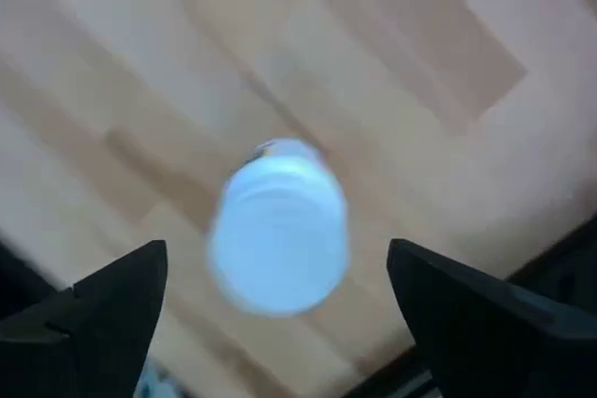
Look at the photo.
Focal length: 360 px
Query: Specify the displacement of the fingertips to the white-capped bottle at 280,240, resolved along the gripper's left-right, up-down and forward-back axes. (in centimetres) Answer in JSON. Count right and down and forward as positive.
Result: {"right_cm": -0.2, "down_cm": -0.5, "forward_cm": 0.2}
